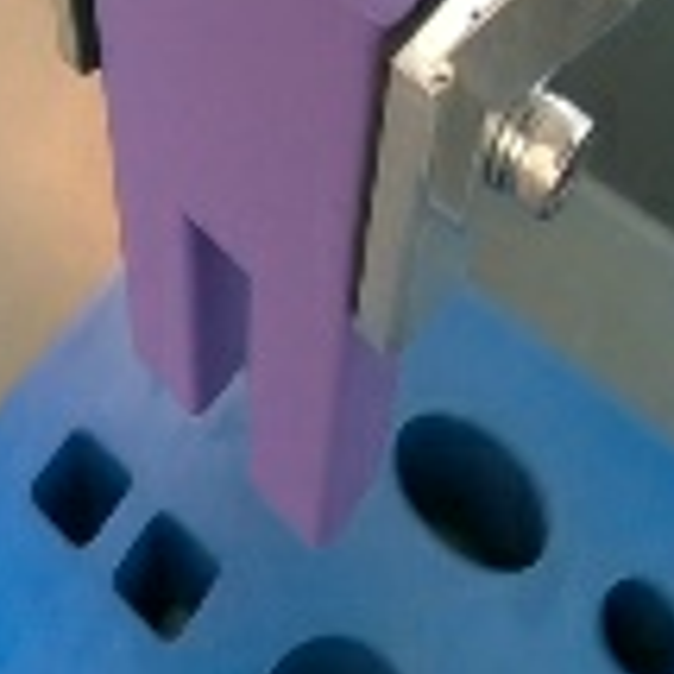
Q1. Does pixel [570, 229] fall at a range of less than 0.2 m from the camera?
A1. Nope.

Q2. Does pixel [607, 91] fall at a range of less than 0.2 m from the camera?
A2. Nope.

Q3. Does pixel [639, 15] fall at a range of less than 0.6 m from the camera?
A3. Yep.

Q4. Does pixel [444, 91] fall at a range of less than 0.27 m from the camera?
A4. Yep.

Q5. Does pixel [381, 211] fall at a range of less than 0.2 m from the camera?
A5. Yep.

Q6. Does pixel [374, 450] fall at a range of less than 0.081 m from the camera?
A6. Nope.

